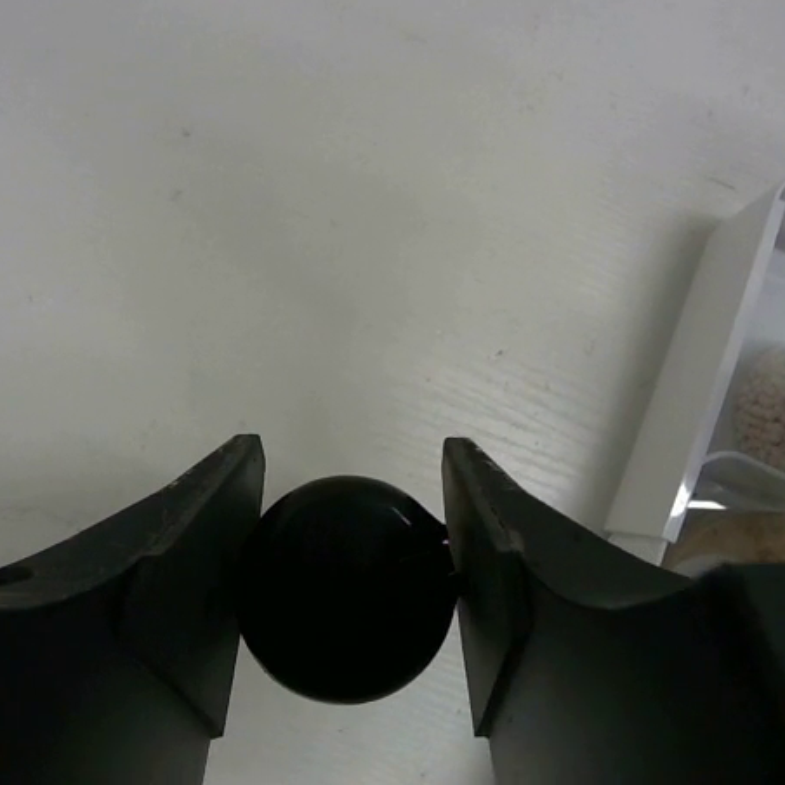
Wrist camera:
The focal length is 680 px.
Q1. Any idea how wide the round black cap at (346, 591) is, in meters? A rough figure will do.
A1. 0.04 meters

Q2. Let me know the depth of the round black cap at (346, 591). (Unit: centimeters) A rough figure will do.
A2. 12 centimeters

